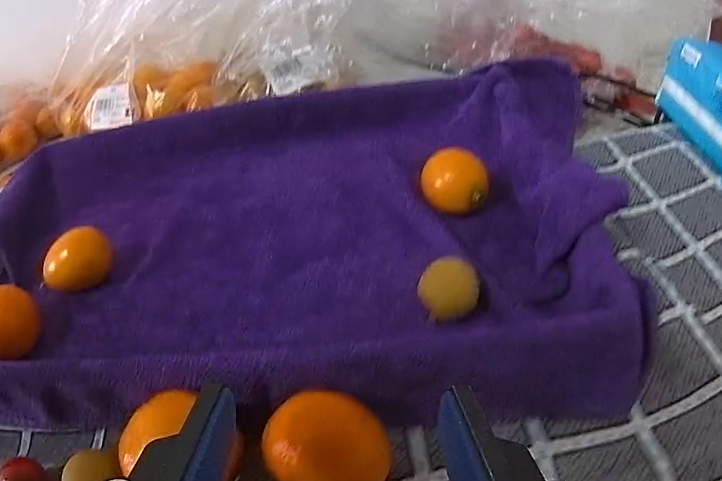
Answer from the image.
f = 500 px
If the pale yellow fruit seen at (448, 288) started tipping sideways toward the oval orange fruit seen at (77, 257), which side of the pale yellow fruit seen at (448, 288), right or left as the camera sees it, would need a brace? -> left
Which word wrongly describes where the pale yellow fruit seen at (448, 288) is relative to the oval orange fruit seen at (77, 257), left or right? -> left
